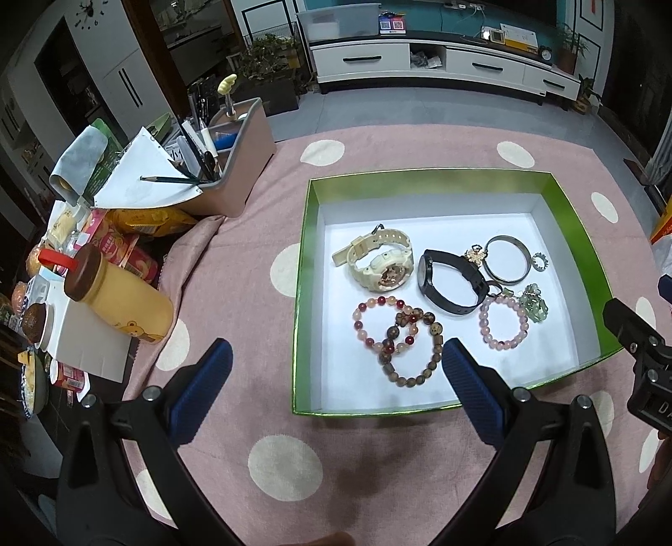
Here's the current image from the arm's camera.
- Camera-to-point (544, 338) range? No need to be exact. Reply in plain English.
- Around 7 inches.
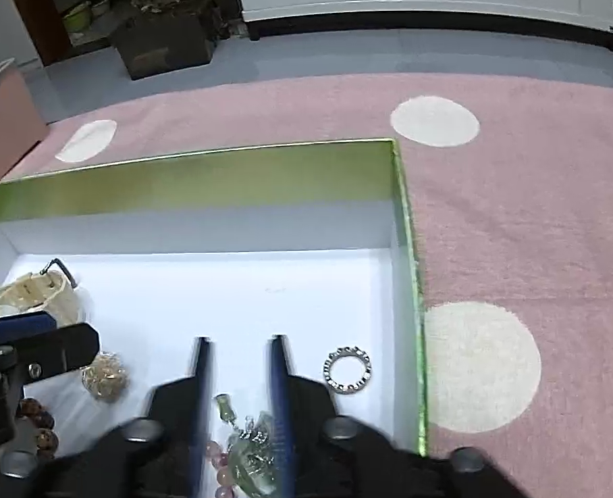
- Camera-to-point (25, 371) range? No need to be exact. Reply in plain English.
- Around 5 inches.
